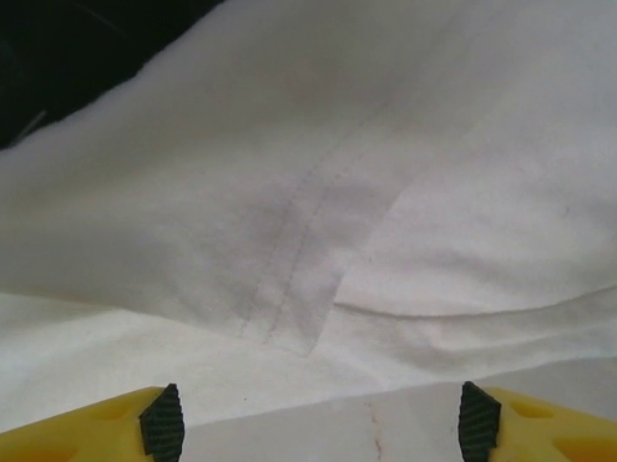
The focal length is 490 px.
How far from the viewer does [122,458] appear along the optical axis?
6.9 cm

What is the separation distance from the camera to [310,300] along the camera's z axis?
0.13 meters

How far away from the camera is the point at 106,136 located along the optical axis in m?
0.09

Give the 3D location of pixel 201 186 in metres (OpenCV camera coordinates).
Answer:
(-0.023, -0.010, 0.105)

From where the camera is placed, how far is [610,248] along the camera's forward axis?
0.544 ft

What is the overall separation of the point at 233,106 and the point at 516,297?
0.12m

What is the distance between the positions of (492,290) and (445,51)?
0.08m

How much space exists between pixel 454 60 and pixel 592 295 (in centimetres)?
11.7

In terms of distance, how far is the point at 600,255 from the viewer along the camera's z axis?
16.6 cm

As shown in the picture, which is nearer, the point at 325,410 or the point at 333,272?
the point at 333,272

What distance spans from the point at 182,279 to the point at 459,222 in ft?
0.25

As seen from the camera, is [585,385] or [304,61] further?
[585,385]

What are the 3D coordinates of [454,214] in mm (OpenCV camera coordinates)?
(40, -4, 133)

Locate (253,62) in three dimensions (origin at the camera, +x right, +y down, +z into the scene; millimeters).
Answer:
(-11, -33, 95)

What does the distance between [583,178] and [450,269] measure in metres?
0.05

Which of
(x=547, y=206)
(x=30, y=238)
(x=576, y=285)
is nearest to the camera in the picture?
(x=30, y=238)

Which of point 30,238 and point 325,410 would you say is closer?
point 30,238

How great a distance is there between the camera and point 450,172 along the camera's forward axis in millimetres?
125

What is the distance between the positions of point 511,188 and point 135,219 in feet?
0.32

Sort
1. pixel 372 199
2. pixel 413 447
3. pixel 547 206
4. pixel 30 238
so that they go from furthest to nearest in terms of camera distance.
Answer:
1. pixel 413 447
2. pixel 547 206
3. pixel 372 199
4. pixel 30 238

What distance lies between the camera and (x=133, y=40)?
0.09 meters

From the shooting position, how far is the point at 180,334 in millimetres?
125

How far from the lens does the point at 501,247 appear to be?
0.15m
